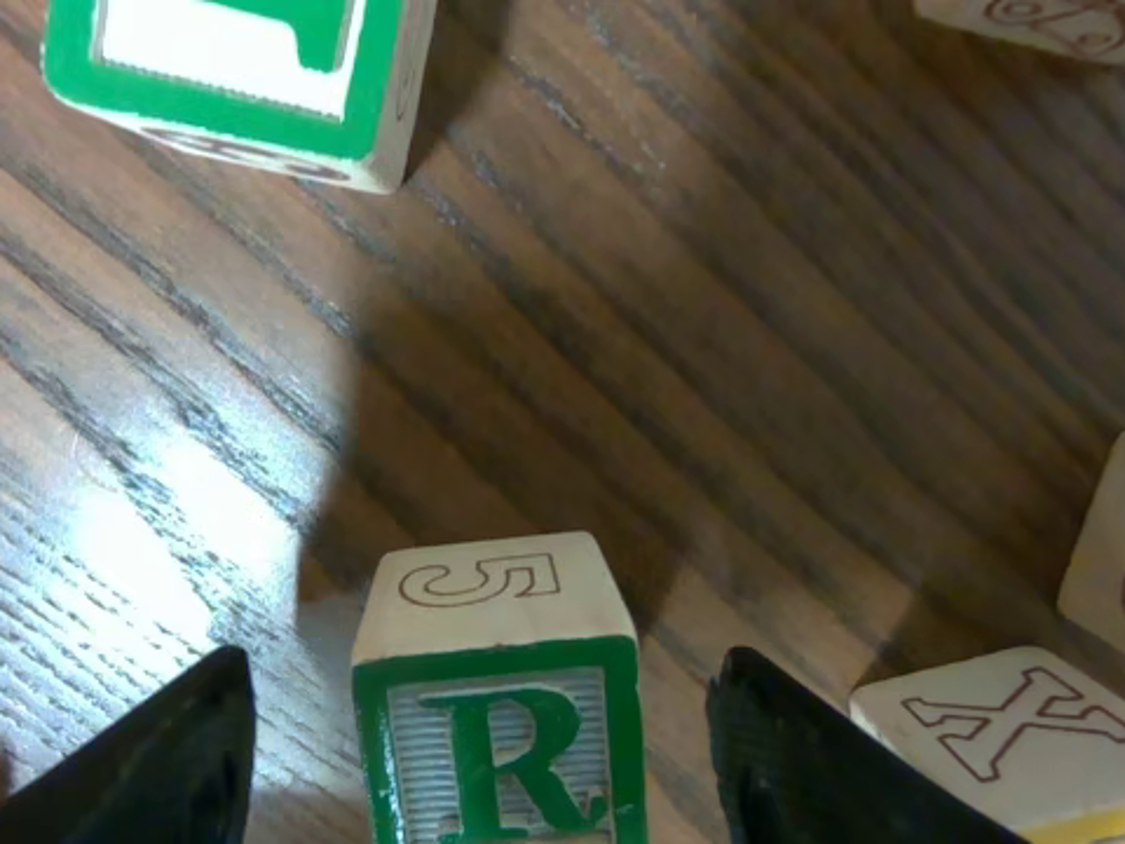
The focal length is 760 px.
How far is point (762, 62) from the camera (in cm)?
9.5
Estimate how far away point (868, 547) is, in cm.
10.8
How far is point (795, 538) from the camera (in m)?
0.108
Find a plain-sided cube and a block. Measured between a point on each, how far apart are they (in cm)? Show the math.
Plain-sided cube: at (1004, 725), depth ≈ 9.7 cm
Block: at (495, 655), depth ≈ 7.7 cm
Difference across the image ≈ 6.8 cm
Depth difference = 9.7 - 7.7 = 2.0 cm
Straight-line distance = sqrt(difference across the image^2 + depth difference^2) = sqrt(6.8^2 + 2.0^2) = 7.1 cm
